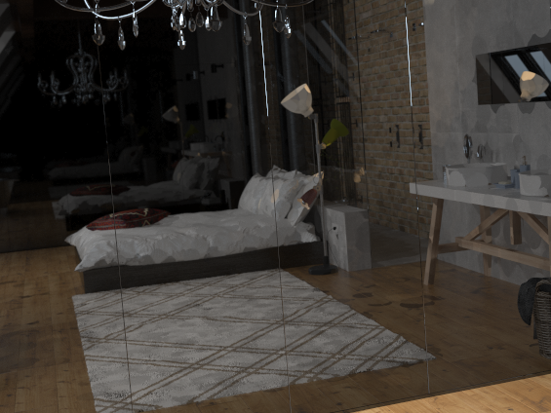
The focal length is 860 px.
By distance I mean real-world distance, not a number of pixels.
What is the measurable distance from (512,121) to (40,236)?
2137 mm

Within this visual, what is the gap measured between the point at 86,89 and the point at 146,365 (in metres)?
1.14

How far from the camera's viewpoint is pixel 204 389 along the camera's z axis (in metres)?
3.69

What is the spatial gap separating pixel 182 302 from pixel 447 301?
3.98 ft

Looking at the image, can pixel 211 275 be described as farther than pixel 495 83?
No

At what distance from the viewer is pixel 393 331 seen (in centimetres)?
389

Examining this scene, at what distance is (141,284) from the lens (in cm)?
359

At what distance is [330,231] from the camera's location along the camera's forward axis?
3776 mm

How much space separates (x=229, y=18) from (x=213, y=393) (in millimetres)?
1567

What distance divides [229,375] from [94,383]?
55 centimetres

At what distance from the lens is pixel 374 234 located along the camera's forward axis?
383 centimetres

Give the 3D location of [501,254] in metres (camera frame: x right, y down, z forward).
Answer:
(1.07, 0.23, 4.00)

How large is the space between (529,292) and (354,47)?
4.75ft

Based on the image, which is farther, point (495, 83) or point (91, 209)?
point (495, 83)

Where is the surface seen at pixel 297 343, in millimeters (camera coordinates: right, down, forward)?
(99, 596, 3782)

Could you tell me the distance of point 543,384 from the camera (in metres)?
3.99

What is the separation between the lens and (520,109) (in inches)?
156

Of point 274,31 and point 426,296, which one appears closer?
point 274,31

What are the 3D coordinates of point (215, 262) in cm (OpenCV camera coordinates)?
(-25, 23, 366)

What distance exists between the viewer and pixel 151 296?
142 inches

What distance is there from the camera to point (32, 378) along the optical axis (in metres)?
3.51
